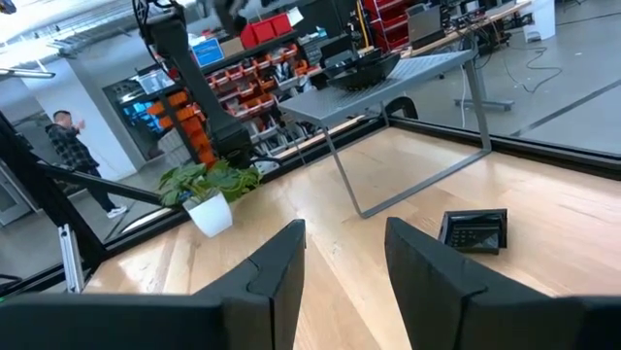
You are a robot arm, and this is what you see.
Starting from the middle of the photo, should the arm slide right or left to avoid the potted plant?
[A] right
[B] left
[A]
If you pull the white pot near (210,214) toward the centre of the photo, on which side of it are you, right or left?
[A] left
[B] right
[B]
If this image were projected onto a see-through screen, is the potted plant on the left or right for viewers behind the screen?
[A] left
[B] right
[B]
